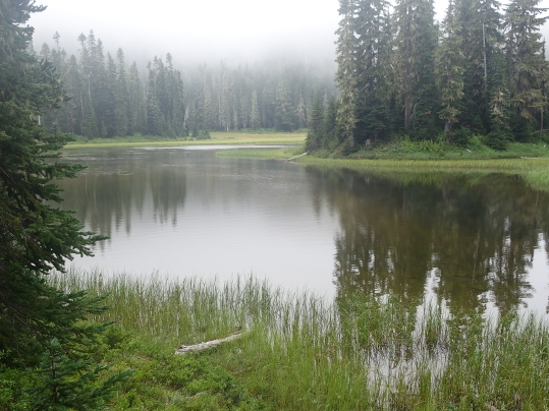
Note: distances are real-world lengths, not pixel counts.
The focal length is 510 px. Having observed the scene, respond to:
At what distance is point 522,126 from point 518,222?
3339 cm

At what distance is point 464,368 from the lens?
7.65 meters

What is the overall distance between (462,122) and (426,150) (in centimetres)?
606

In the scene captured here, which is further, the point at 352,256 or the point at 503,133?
the point at 503,133

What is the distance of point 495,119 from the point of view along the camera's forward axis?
161 feet

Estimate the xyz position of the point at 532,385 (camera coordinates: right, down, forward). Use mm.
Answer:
(3627, 2541, 7183)

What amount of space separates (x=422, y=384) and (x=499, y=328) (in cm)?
299

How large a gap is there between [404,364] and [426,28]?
48.5 metres

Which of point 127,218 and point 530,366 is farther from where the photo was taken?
point 127,218

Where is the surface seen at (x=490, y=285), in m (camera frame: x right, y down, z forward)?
(5.54, 2.07, 13.19)

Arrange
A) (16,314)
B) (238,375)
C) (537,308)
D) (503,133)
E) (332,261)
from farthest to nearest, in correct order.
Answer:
(503,133)
(332,261)
(537,308)
(238,375)
(16,314)

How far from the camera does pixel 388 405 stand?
6.89m

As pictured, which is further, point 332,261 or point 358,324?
point 332,261

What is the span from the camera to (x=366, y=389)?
23.0 feet

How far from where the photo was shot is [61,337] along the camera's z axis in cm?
592

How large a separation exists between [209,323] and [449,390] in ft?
14.3

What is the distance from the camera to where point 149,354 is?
299 inches

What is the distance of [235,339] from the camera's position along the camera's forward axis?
28.4ft

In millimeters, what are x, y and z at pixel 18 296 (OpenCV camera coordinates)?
(-3075, 1096, 5922)

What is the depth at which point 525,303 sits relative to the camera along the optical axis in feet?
38.9

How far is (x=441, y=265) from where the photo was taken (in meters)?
14.9

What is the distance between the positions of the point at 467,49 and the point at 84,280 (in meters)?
49.1

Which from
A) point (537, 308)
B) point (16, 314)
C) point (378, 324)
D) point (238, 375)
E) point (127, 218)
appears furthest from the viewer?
point (127, 218)
